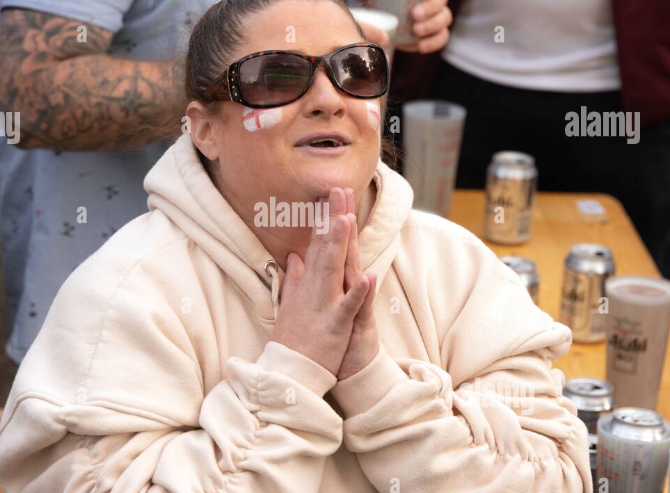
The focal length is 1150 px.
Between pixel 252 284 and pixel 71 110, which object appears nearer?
pixel 252 284

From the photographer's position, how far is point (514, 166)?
287 cm

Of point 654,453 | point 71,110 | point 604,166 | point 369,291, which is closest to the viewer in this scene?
point 369,291

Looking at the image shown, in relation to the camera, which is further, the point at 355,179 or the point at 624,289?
the point at 624,289

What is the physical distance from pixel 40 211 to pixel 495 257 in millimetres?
1034

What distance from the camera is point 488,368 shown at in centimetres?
156

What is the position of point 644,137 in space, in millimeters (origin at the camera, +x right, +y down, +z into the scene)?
(895, -316, 3357)

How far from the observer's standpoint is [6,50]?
6.90 feet

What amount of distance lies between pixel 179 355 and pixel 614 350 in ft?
3.54

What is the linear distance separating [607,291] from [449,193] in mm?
772

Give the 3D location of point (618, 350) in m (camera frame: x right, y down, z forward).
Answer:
(0.54, 0.20, 2.22)

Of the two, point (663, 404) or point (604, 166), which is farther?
point (604, 166)

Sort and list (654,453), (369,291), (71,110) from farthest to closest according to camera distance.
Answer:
(71,110)
(654,453)
(369,291)

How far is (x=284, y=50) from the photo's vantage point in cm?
142

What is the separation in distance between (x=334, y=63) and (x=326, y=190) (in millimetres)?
158

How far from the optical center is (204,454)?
1384mm

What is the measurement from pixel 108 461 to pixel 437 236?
561mm

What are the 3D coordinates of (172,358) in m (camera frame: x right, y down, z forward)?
(-0.21, 0.14, 1.45)

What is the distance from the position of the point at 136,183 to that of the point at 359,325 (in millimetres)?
949

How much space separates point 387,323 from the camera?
1.58 m

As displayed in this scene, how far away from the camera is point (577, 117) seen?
3.27 metres

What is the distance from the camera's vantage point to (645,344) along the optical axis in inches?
86.6

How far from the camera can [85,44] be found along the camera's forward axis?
208cm
